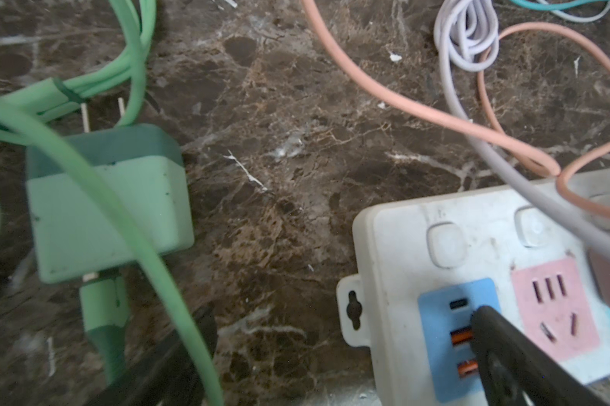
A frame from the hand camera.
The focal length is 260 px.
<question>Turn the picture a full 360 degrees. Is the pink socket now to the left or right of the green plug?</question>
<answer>right</answer>
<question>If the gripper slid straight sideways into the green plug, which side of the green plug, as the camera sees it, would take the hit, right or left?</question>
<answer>right</answer>
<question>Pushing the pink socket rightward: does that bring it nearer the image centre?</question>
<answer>no</answer>
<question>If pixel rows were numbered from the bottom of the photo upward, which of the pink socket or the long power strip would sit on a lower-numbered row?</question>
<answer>the pink socket</answer>
